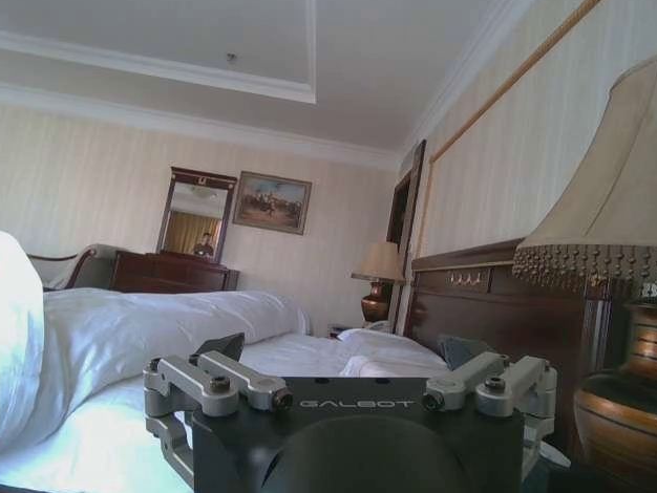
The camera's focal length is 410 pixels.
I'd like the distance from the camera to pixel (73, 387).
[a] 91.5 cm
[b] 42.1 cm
a
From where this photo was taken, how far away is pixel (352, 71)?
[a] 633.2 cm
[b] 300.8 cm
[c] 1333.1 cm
b
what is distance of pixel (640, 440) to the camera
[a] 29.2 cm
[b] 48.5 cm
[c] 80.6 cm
b
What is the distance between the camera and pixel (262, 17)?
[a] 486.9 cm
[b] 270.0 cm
b
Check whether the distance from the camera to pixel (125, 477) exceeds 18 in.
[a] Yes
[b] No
a
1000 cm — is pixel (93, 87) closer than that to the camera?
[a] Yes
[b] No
a
